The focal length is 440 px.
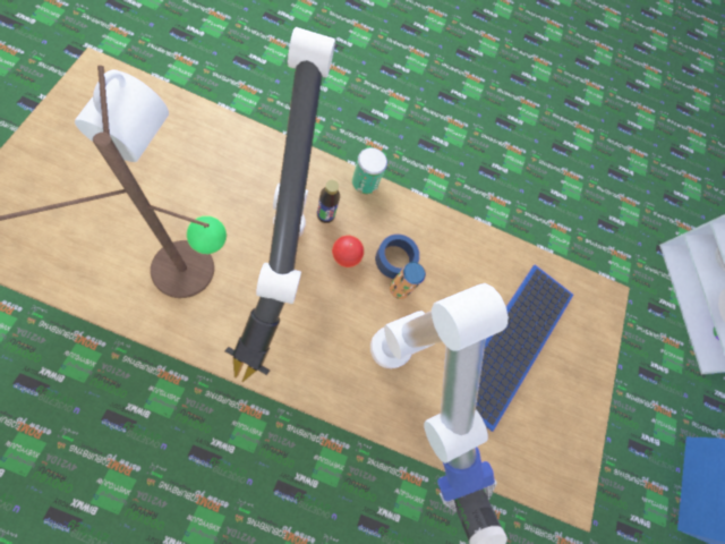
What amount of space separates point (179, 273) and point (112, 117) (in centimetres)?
46.0

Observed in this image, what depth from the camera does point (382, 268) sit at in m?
1.09

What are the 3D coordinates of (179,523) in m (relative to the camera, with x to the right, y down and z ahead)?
(-0.611, 0.839, 1.475)

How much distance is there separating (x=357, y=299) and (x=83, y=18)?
79.25 inches

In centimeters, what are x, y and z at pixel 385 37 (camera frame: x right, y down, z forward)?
(12.2, -122.9, 231.9)

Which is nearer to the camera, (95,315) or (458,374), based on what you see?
(458,374)

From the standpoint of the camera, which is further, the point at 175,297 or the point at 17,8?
the point at 17,8

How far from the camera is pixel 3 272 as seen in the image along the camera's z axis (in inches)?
37.74

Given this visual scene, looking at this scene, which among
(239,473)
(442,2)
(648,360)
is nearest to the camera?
(239,473)

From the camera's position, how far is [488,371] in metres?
1.07

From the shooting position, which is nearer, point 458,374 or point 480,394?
point 458,374

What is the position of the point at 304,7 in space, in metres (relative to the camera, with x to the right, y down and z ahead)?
(-0.302, -1.371, 2.288)

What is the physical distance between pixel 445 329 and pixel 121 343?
1.42m

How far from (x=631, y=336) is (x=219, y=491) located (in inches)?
72.64

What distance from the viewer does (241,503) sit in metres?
1.52

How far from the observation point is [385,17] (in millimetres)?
2365

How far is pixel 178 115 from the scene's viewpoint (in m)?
1.16

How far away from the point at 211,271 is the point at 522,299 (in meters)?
0.78

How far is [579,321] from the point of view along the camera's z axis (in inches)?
46.03

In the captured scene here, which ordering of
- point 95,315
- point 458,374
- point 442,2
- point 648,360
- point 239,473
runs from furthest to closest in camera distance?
point 442,2, point 648,360, point 239,473, point 95,315, point 458,374

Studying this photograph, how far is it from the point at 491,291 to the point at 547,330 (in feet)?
1.95

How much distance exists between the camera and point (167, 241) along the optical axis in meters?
0.85

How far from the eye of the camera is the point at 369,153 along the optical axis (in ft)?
3.58
